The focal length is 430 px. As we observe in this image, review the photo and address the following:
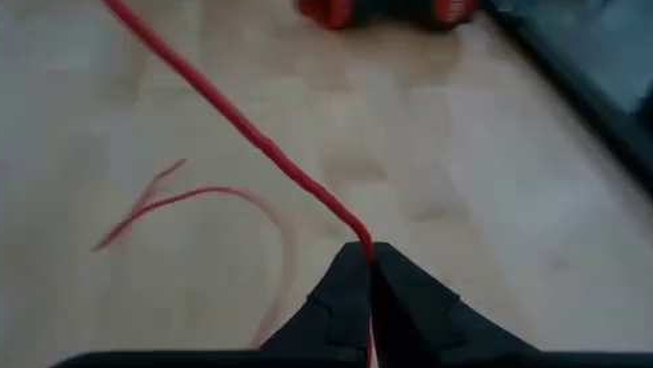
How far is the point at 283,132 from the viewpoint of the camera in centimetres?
31.7

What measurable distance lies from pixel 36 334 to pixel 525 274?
25.8 cm

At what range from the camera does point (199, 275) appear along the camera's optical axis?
23.4 cm

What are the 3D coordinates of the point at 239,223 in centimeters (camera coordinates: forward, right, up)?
(25.9, -5.2, -2.4)

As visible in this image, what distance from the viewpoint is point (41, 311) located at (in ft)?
0.710

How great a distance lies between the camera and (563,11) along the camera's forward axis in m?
2.321

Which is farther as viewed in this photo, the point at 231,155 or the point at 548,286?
the point at 231,155

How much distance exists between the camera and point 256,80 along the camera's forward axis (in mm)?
360

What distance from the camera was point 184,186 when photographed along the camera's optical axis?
0.277m

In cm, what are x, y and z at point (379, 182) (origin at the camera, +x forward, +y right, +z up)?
(28.8, 3.5, 0.1)

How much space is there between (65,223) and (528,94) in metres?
0.358

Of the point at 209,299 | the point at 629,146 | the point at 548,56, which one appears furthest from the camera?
the point at 548,56

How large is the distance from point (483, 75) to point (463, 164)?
12.2 cm

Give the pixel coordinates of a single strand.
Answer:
[363,242]

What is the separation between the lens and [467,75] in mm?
380

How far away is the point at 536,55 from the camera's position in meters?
0.390

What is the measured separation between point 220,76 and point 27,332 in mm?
230

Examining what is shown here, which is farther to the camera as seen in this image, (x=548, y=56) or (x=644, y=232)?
(x=548, y=56)
